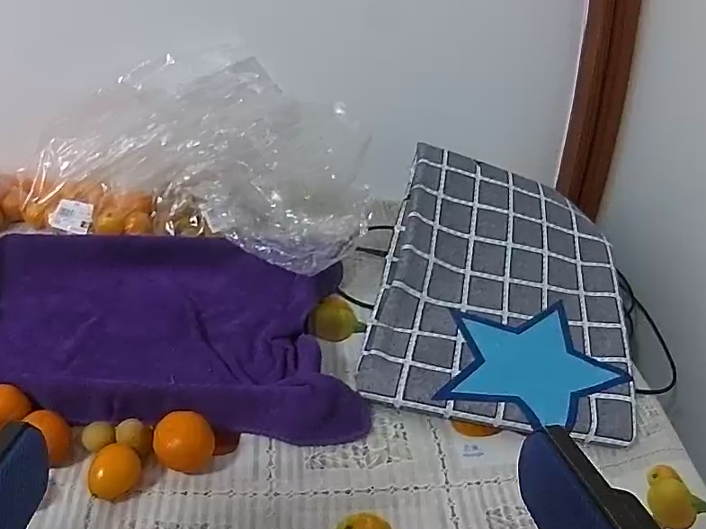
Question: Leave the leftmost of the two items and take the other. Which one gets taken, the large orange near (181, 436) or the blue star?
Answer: The blue star.

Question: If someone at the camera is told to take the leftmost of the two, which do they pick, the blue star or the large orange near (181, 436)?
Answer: The large orange.

